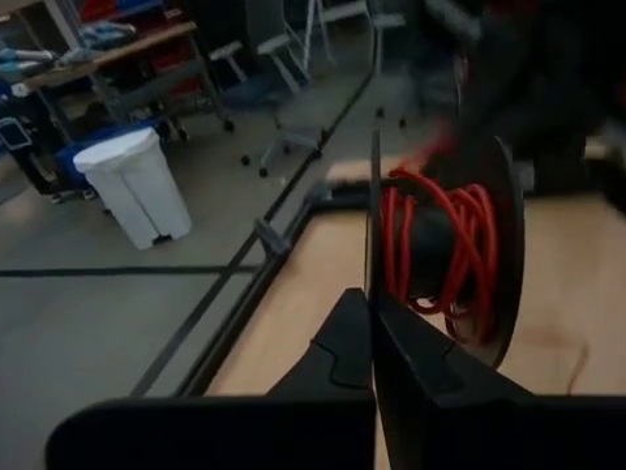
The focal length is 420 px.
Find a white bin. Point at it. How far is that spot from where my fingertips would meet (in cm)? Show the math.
Where the fingertips would meet: at (376, 312), depth ≈ 11.0 cm
White bin: at (121, 163), depth ≈ 218.0 cm
Ahead = object depth − fingertip depth = 218.0 − 11.0 = 207.0 cm
Right of the fingertips ≈ -113.2 cm
Down from the fingertips ≈ -40.7 cm
Straight-line distance = √(ahead² + right² + down²) = √(207.0² + (-113.2)² + (-40.7)²) = 239.4 cm
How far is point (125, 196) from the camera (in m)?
2.310
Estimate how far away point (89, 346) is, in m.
1.886
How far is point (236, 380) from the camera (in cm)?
44.3
